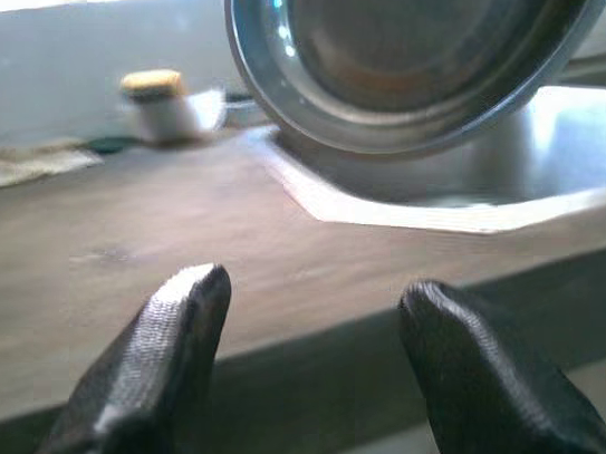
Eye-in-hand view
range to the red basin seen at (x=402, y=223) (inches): Not in frame.
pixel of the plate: (x=416, y=47)
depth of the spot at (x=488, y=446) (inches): 2.6
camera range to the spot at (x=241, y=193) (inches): 16.6
